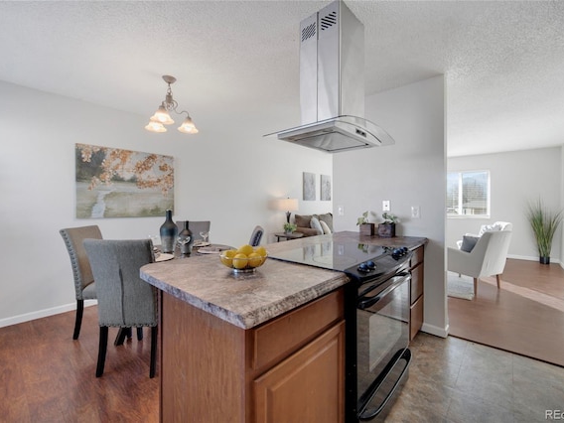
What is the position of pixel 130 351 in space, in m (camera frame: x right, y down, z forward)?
(-1.27, 1.18, 2.30)

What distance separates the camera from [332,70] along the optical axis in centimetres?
165

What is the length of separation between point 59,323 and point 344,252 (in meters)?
3.04

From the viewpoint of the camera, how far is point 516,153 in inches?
218

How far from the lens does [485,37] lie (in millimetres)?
1868

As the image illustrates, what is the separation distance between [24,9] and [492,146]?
22.3 feet

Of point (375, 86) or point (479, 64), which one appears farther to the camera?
point (375, 86)

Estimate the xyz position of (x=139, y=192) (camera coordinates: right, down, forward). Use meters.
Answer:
(-1.87, -0.25, 3.58)

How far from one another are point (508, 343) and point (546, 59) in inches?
95.1

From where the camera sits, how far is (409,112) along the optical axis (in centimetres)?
260

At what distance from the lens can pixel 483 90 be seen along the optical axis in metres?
2.77

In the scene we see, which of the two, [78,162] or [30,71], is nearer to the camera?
[30,71]

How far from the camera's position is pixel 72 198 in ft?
10.3

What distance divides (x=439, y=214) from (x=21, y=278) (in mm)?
4218

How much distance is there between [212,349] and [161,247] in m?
2.12

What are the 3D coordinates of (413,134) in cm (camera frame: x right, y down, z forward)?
(128, -75, 254)

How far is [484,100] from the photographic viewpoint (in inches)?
119

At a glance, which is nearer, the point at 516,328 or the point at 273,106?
the point at 516,328

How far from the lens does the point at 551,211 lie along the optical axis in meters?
5.15

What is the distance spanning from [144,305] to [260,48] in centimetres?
208

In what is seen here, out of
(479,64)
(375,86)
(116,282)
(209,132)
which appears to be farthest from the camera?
(209,132)

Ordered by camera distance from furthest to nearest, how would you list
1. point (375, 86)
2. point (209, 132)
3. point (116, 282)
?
point (209, 132), point (375, 86), point (116, 282)

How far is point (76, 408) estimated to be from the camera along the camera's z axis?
165 cm
